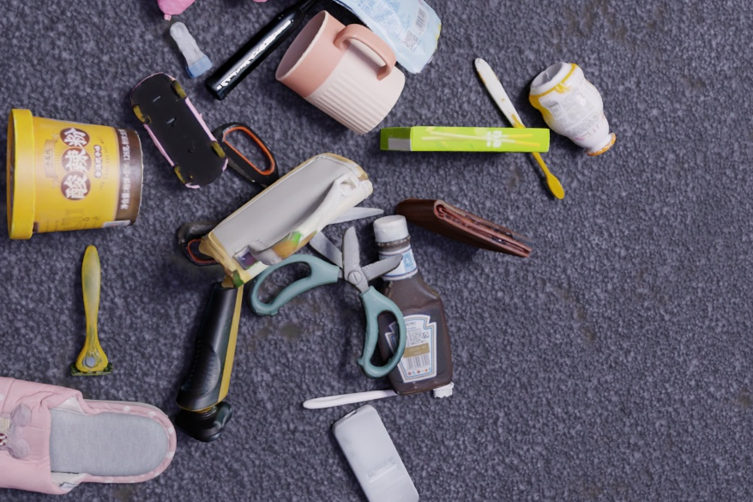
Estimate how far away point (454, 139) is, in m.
0.82
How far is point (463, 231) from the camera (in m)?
0.82
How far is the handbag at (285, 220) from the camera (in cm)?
73.3
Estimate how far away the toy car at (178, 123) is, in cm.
78.7
